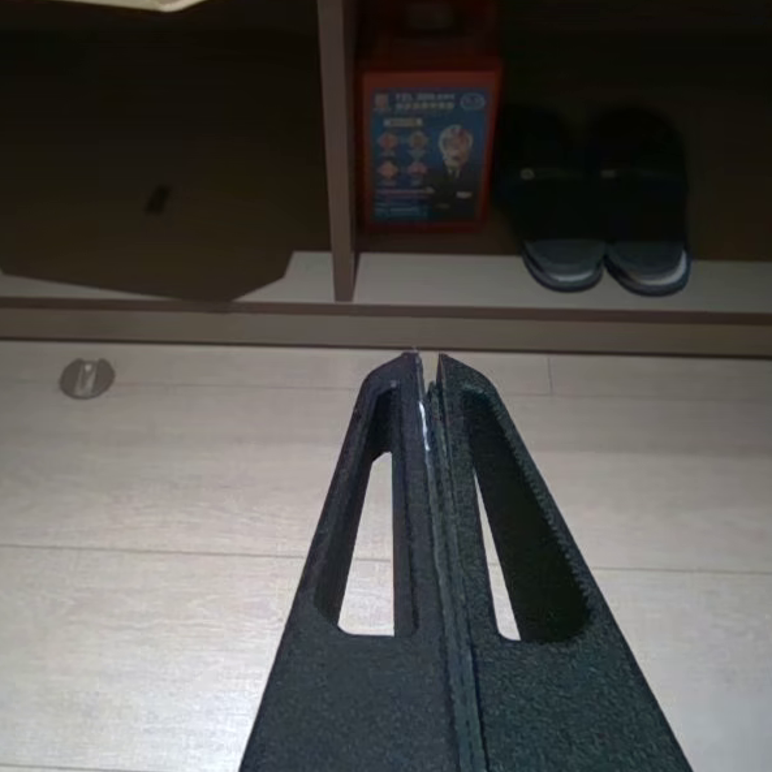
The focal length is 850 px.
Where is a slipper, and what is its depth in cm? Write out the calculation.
Position in the image: (635, 147)
Edges: (600, 205), (686, 198)
Size in pixels = sqrt((686 - 600)**2 + (205 - 198)**2) = 86 px
Actual size ~ 9.7 cm
Depth = focal length * actual size / size in pixels = 850 * 9.7 / 86 = 95.9 cm
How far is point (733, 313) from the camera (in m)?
0.856
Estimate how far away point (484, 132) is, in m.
0.829
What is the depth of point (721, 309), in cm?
85.8
